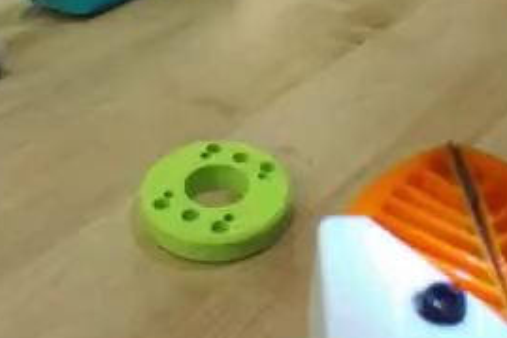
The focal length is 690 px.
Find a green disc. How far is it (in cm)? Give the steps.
Location: (212, 199)
Edge pixels: (138, 202), (289, 202)
Span in pixels = 289 - 138 = 151 px
Actual span ≈ 8.7 cm
Distance from the camera = focal length · actual span / span in pixels = 690 · 8.7 / 151 = 39.8 cm
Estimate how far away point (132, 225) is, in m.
0.406
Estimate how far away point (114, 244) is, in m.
0.394
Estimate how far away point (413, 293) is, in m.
0.119
